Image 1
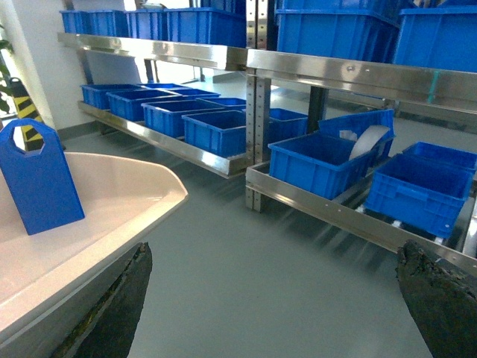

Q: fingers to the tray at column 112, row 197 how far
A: Approximately 0.247 m.
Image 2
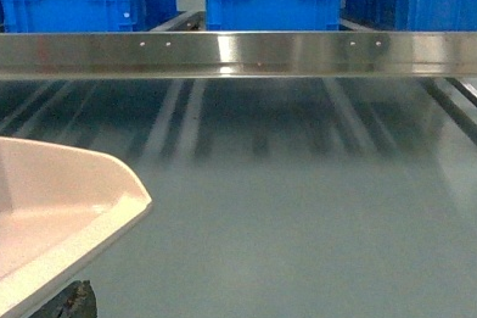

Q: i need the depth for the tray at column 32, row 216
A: Approximately 0.290 m.
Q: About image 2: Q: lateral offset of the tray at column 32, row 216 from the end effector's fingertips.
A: Maybe 0.139 m left.
